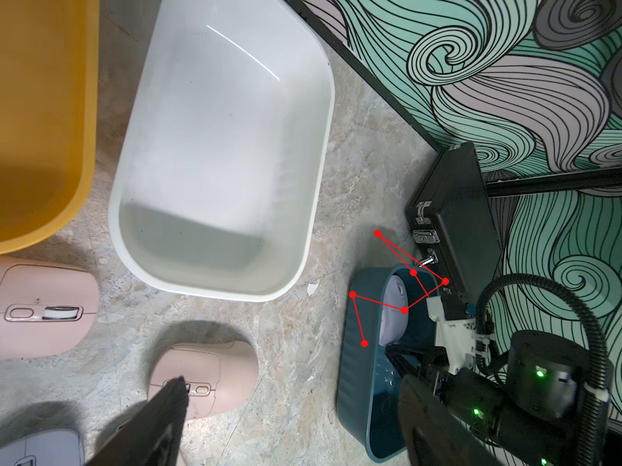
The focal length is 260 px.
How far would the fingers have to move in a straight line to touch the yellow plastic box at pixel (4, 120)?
9.4 in from the fingertips.
